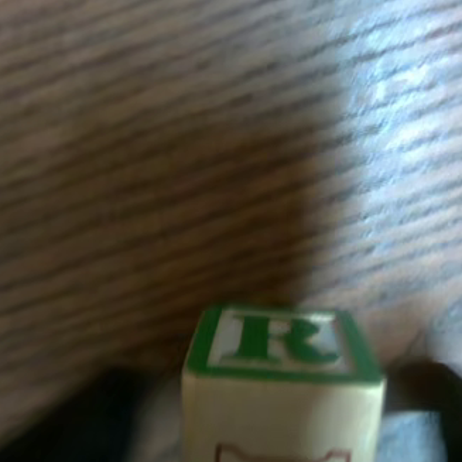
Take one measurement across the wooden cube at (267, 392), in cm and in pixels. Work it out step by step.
Actual size ≈ 3.0 cm
Opposite edges: (182, 392), (382, 392)
Size in pixels = 382 − 182 = 200 px
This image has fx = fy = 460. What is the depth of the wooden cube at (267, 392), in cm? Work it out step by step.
Depth = focal length × actual size ÷ size in pixels = 460 × 3.0 ÷ 200 = 6.9 cm
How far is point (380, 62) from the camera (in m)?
0.086
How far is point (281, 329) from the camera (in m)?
0.086
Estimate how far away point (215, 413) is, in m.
0.069
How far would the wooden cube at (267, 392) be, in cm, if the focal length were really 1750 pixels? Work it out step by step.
Depth = focal length × actual size ÷ size in pixels = 1750 × 3.0 ÷ 200 = 26.2 cm
